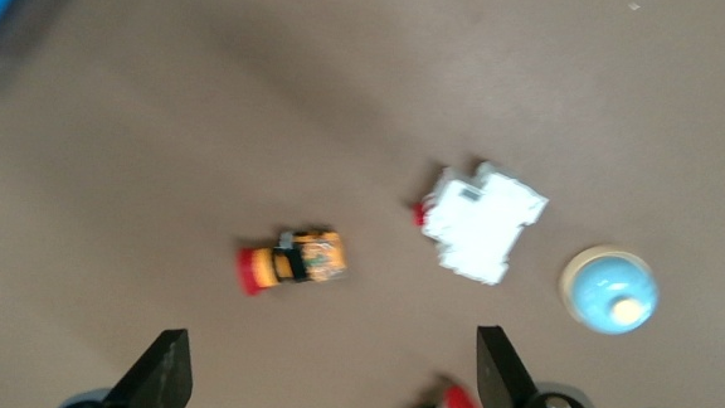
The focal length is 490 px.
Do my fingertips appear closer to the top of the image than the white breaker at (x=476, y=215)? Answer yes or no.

no

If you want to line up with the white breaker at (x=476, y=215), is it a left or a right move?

right

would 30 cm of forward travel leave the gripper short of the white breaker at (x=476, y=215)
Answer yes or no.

no

